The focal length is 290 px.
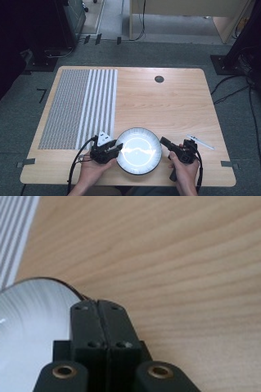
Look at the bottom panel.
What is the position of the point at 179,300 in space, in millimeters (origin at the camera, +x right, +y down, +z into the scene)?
(26, 4, 170)

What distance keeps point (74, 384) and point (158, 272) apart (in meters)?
0.13

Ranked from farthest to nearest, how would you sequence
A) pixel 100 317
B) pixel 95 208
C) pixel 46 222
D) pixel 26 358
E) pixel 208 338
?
1. pixel 46 222
2. pixel 95 208
3. pixel 26 358
4. pixel 208 338
5. pixel 100 317

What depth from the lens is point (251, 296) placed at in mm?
149

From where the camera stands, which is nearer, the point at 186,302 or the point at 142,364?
the point at 142,364

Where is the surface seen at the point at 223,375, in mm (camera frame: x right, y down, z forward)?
(40, 36, 138)

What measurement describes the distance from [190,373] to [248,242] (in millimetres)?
73

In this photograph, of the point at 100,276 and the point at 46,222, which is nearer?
the point at 100,276

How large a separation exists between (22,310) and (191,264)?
110mm

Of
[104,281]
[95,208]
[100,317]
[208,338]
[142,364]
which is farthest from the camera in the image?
[95,208]

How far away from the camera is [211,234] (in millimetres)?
180

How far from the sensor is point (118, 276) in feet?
0.68

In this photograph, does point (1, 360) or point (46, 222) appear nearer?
point (1, 360)

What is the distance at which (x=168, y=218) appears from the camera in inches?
8.12

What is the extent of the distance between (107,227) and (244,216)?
0.11m

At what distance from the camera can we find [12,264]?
32.7 cm

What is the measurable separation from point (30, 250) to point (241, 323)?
0.790ft

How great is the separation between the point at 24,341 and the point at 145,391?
144 mm

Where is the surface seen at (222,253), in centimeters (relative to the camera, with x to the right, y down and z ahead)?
(4.7, -2.1, 16.9)

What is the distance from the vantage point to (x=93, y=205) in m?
0.27

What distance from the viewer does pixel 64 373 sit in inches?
2.77

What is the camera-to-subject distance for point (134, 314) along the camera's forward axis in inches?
7.23

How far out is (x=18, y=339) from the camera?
0.634 feet
